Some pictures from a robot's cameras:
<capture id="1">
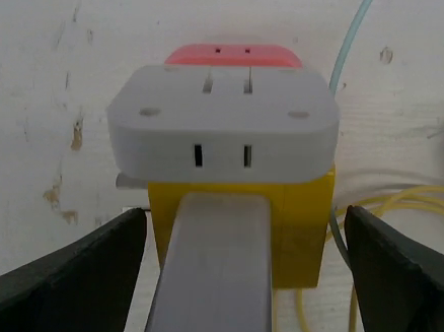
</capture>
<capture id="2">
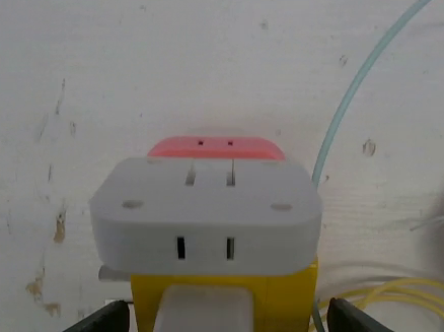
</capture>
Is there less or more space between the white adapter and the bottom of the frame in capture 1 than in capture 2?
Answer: more
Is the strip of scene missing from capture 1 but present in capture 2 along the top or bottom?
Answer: top
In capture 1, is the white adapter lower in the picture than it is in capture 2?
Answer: no
